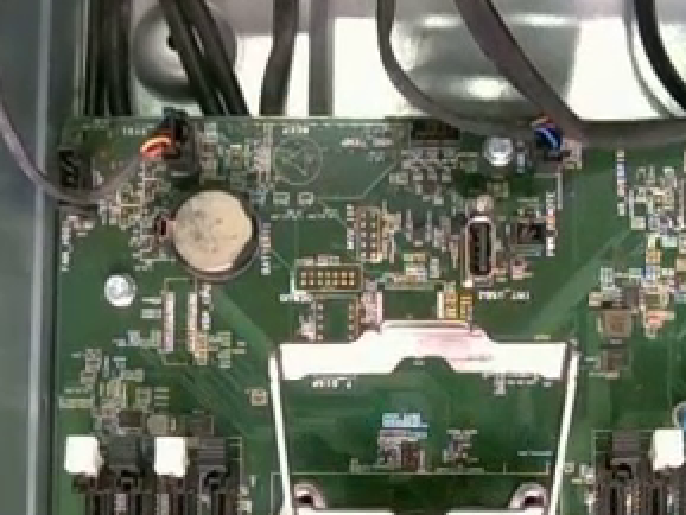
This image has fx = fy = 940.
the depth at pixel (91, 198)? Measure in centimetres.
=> 22.7 cm.
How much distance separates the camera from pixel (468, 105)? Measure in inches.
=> The camera is 10.0 in from pixel (468, 105).
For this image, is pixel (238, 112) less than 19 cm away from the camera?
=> Nope.
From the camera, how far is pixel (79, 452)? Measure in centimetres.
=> It's about 21.5 cm away.
